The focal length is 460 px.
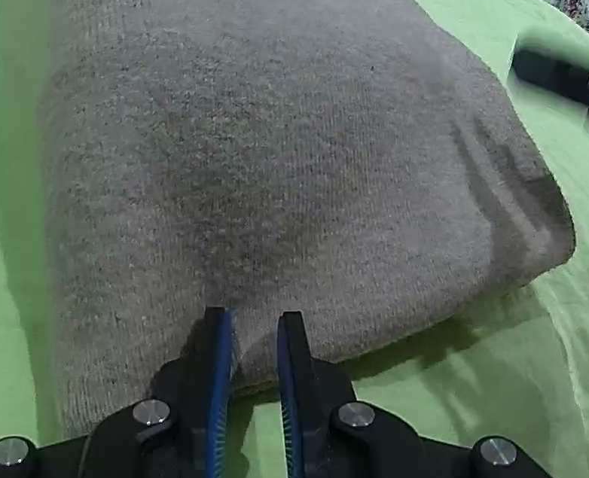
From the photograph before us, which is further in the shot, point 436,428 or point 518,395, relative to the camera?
point 518,395

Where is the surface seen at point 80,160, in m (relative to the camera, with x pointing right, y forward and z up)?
(-0.051, 0.101, 0.018)

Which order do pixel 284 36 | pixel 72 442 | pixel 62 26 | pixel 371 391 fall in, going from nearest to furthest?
pixel 72 442 → pixel 62 26 → pixel 284 36 → pixel 371 391

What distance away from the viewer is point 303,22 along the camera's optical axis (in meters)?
0.149

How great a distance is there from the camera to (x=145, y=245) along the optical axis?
0.104 meters

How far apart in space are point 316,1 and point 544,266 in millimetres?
164

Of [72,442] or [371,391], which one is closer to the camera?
[72,442]

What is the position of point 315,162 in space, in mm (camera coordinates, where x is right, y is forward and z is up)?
(6, 136, 22)

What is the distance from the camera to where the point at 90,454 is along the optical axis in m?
0.062

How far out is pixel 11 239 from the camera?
0.125 meters

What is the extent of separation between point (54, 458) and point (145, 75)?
0.303 ft

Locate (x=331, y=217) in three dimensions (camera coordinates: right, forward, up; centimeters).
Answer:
(1.1, 13.7, 0.6)

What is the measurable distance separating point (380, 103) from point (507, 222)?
0.275 ft

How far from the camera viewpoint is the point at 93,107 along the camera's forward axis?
10.4 cm

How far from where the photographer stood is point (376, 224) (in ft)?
0.482

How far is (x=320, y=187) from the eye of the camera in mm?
135

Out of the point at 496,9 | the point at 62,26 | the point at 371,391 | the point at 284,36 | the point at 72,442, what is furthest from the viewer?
the point at 496,9

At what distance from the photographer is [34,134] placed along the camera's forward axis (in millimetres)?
145

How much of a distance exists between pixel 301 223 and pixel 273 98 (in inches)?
1.45

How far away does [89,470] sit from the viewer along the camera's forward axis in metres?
0.059

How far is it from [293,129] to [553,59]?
0.130m

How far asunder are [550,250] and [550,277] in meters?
0.078

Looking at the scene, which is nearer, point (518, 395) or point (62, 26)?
point (62, 26)
